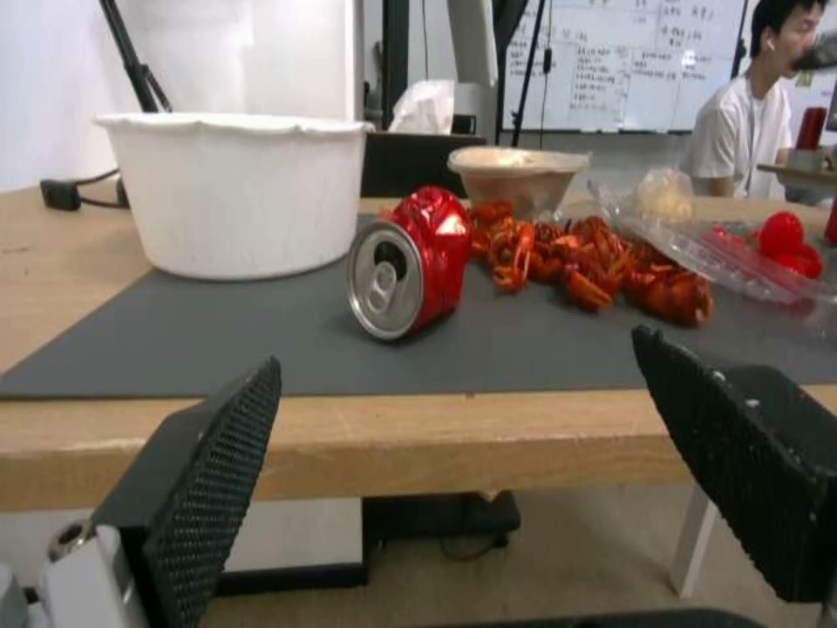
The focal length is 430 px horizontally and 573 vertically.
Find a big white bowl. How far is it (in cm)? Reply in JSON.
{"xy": [236, 187], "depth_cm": 30.3}
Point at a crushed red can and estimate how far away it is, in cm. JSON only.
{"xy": [410, 261], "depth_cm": 24.2}
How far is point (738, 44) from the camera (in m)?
2.537
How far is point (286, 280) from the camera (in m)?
0.344
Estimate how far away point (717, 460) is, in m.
0.085
